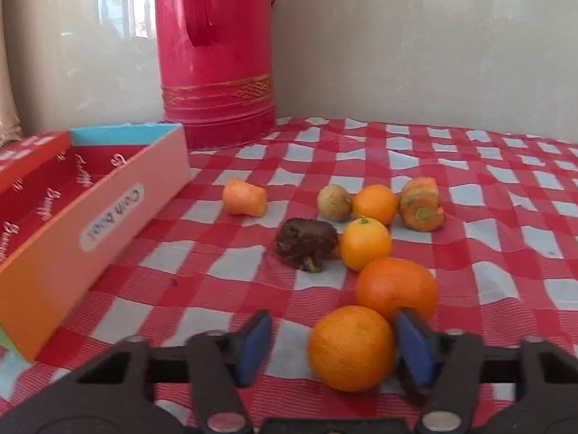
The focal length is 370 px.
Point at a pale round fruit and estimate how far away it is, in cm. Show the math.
Pixel: (334, 202)
Edges: (316, 203), (351, 203)
Size in pixels = 351 − 316 = 35 px
Real size ≈ 2.5 cm
Distance from the camera = focal length × real size / size in pixels = 370 × 2.5 / 35 = 26.4 cm
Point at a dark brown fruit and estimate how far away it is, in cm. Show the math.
Pixel: (304, 242)
Edges: (275, 239), (336, 249)
Size in pixels = √((336 − 275)² + (249 − 239)²) = 62 px
Real size ≈ 3.7 cm
Distance from the camera = focal length × real size / size in pixels = 370 × 3.7 / 62 = 22.1 cm
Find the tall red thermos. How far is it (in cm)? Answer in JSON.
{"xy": [216, 20], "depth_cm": 31.8}
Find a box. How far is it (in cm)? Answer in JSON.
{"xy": [99, 232], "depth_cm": 20.3}
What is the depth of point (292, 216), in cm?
27.3
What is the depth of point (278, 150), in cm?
38.3
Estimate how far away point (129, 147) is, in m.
0.315
